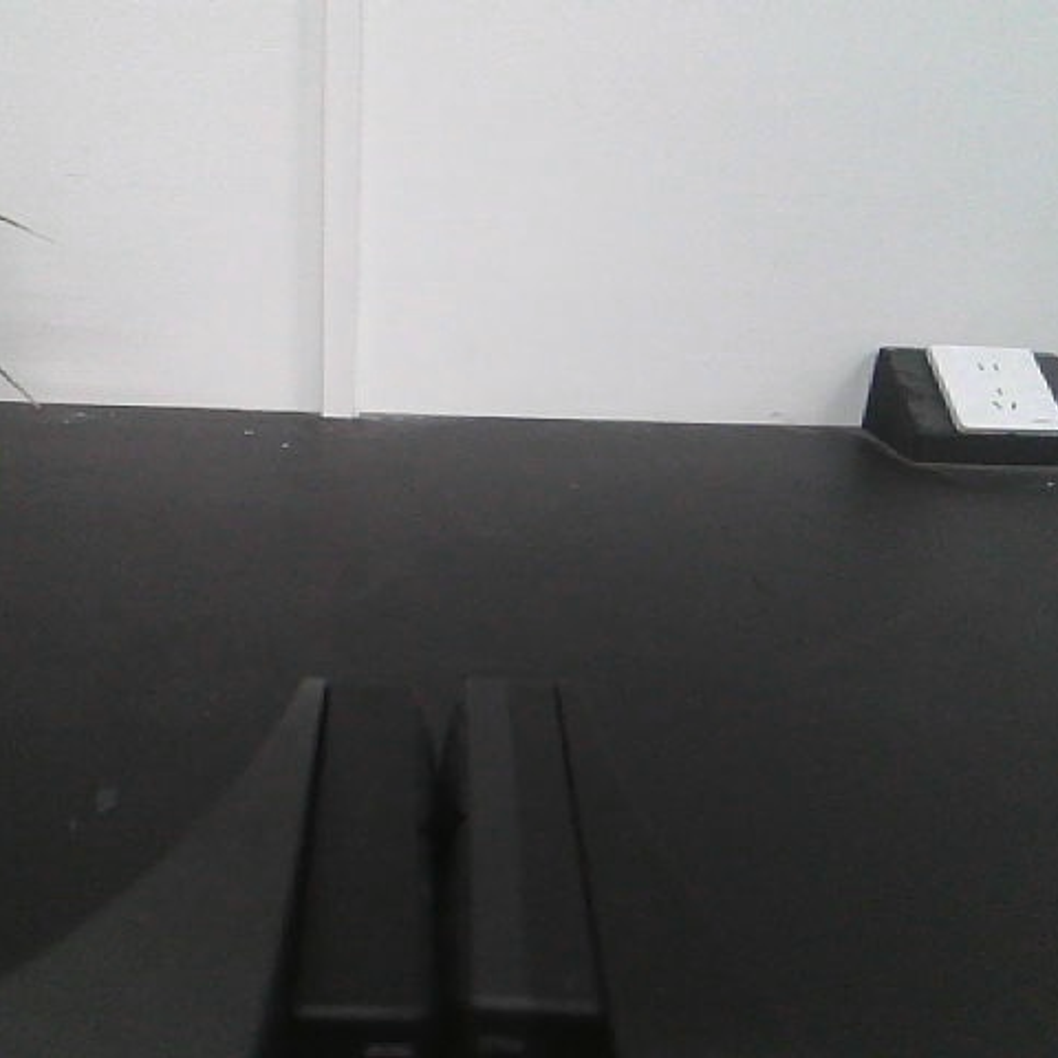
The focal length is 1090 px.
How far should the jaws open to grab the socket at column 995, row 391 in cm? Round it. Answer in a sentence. I'd put it at 9 centimeters.
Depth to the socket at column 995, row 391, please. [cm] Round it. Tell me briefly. Roughly 84 centimeters from the viewpoint.
